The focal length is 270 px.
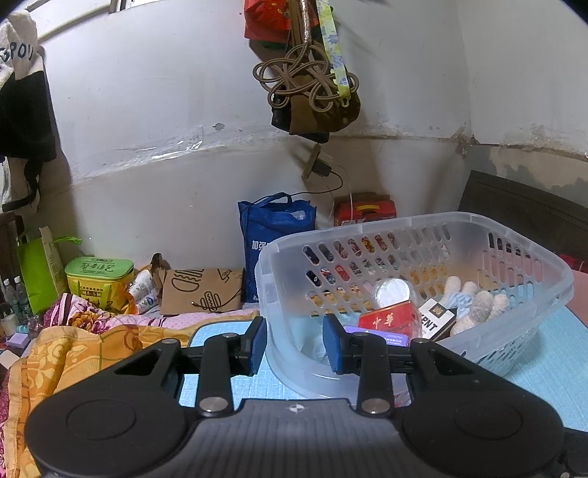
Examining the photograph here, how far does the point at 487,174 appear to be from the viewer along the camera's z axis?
1002 millimetres

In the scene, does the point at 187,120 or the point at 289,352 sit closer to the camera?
the point at 289,352

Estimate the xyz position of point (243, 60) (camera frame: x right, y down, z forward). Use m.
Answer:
(-0.175, -0.708, 0.765)

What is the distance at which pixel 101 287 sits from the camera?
0.79 metres

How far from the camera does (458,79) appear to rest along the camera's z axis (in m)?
0.93

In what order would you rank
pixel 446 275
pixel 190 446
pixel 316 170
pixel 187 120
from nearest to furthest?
1. pixel 190 446
2. pixel 446 275
3. pixel 187 120
4. pixel 316 170

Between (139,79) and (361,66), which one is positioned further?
(361,66)

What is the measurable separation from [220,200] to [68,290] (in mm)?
701

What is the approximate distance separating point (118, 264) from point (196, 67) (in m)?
0.77

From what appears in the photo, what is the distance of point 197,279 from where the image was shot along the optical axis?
3.236 ft

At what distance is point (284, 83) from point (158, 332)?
31.91 inches

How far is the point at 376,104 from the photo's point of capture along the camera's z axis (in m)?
0.93

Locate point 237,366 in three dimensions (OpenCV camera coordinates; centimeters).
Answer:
(-2.0, 3.9, 9.5)

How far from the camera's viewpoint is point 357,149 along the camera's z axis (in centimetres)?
98.9

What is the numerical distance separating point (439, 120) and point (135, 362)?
136.4 centimetres

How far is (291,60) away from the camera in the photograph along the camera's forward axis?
629 millimetres

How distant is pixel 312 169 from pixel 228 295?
55.0 cm

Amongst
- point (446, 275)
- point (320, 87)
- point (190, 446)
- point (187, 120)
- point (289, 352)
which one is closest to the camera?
point (190, 446)

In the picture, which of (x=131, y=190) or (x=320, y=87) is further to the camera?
(x=131, y=190)

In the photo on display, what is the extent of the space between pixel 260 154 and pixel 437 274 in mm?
790

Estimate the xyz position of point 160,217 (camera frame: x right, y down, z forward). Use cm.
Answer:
(-48.8, -16.1, 91.2)

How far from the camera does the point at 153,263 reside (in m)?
0.95

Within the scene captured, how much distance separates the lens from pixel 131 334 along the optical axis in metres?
0.66
